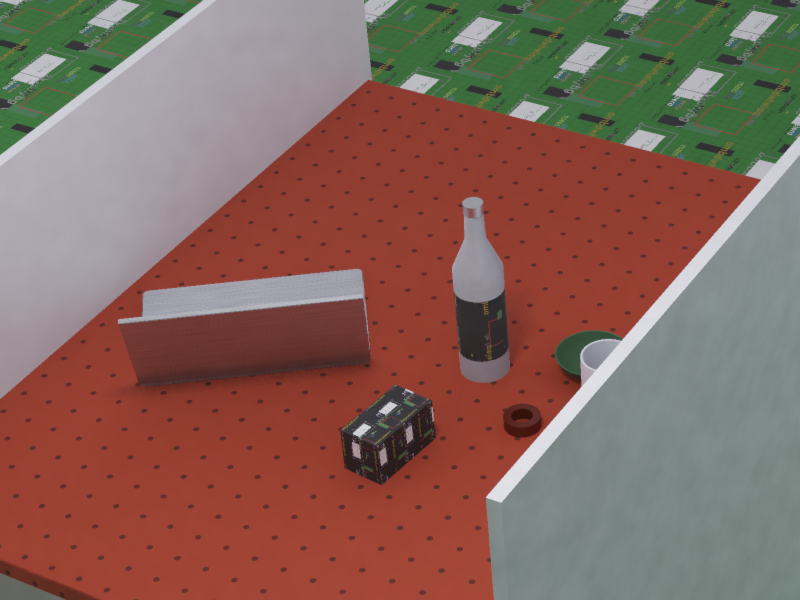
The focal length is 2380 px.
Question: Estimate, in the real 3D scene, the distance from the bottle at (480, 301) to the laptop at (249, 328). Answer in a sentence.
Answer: The estimated distance from the laptop at (249, 328) to the bottle at (480, 301) is 0.34 m.

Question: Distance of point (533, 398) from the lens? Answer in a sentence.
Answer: The distance from the camera to point (533, 398) is 3.55 m.

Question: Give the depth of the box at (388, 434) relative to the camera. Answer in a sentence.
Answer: The distance from the camera to the box at (388, 434) is 3.39 m.

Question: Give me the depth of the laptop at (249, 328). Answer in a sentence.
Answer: The laptop at (249, 328) sits 3.50 m from the camera.

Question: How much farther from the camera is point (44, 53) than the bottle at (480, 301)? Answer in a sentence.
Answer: Relative to the camera, point (44, 53) is deeper than the bottle at (480, 301) by 2.57 m.

